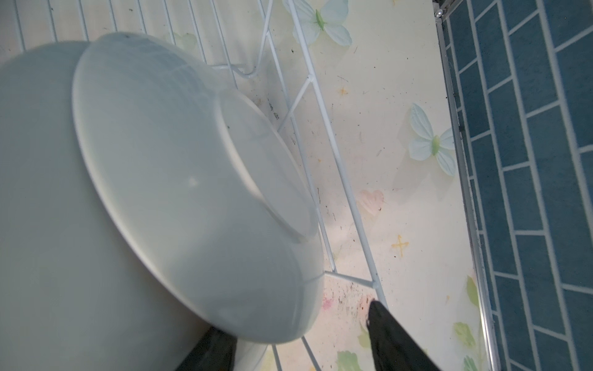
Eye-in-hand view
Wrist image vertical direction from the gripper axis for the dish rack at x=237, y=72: up
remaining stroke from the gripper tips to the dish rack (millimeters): 233
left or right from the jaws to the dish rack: left
